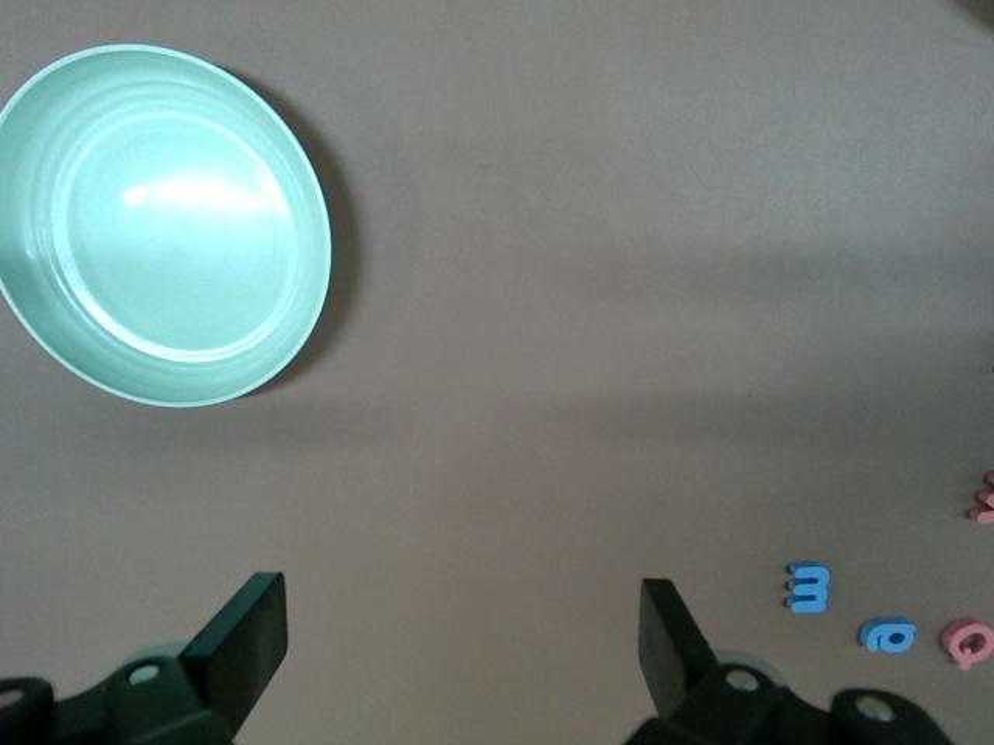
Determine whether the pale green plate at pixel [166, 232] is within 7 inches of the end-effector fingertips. no
